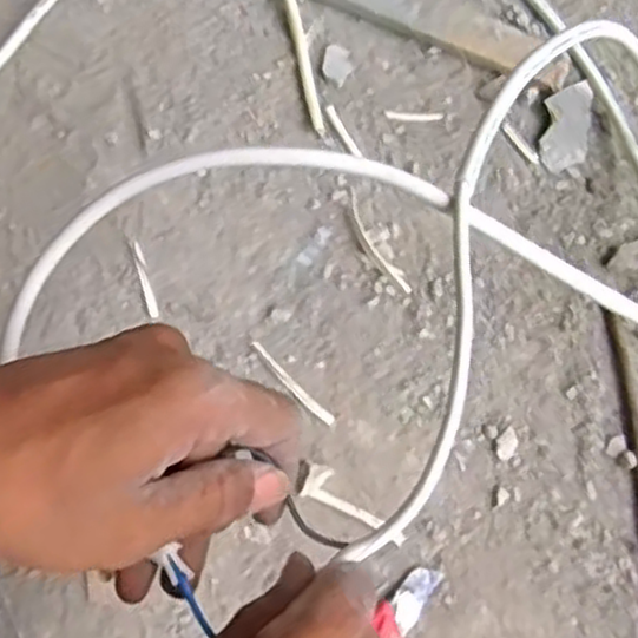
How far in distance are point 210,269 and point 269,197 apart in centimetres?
6.2

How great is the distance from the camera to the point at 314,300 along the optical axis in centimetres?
56.6

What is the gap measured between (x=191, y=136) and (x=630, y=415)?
34.2 cm

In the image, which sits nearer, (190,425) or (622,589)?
(190,425)

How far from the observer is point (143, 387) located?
0.28 metres

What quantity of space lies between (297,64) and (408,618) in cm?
36.8

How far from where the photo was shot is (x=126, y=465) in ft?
0.91

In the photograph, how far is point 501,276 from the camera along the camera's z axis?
22.22 inches

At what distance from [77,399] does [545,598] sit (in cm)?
38.0

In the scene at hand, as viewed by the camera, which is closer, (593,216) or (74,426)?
(74,426)

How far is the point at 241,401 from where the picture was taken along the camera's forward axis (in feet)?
0.99

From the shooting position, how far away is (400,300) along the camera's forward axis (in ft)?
1.86

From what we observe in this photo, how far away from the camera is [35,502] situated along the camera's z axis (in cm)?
27.1

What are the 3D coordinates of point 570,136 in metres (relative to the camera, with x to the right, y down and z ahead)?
(0.168, -0.122, 0.564)

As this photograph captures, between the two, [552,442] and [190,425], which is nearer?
[190,425]

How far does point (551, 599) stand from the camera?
1.811 ft

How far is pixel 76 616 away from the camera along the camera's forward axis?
0.55 m

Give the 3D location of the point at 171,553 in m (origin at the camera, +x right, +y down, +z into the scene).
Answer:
(-0.055, 0.087, 0.331)

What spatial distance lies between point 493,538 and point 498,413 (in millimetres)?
78

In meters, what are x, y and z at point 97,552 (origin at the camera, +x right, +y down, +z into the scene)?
(-0.072, 0.075, 0.285)

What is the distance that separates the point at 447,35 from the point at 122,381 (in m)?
0.39
